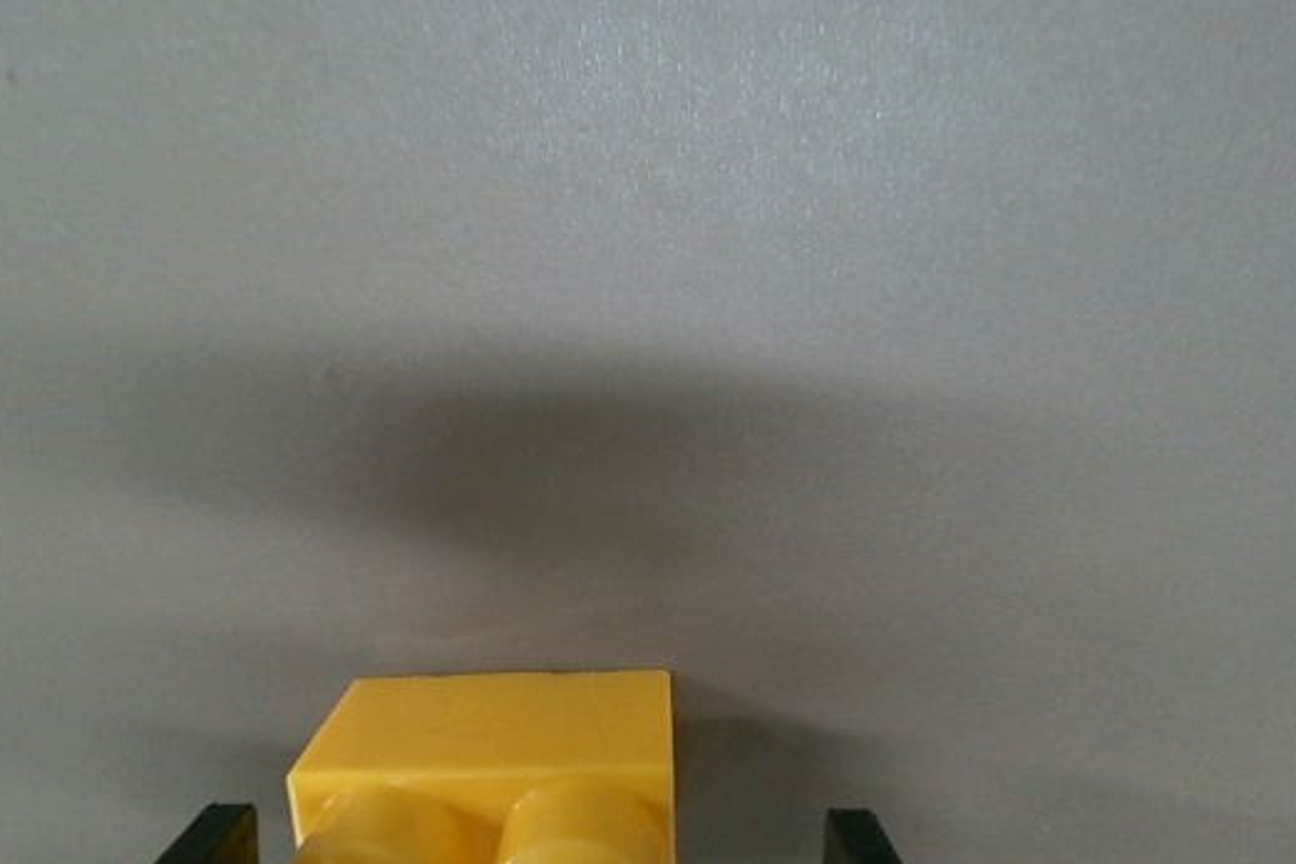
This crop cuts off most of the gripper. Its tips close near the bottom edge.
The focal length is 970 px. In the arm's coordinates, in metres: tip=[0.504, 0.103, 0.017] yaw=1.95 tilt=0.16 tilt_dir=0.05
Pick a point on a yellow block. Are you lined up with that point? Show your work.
Yellow block: pixel (487, 835)
Spot straight below the gripper: (545, 831)
Offset right in the picture ~ -0.008 m
Offset up in the picture ~ 0.007 m
Picture right, in the arm's axes = (cos(yaw), sin(yaw)) = (cos(1.95), sin(1.95)) = (-0.370, 0.929)
Picture up, in the arm's axes = (-sin(yaw), cos(yaw)) = (-0.929, -0.370)
Move = offset right * picture right + offset up * picture up = -0.008 * (-0.370, 0.929) + 0.007 * (-0.929, -0.370) = (-0.004, -0.010) m
New position = tip + move = (0.504, 0.103) + (-0.004, -0.010) = (0.500, 0.093) m
Distance to move = sqrt((-0.004)**2 + (-0.010)**2) = 0.011 m
Lined up (within 0.02 m)? 0.011 < 0.02, so yes
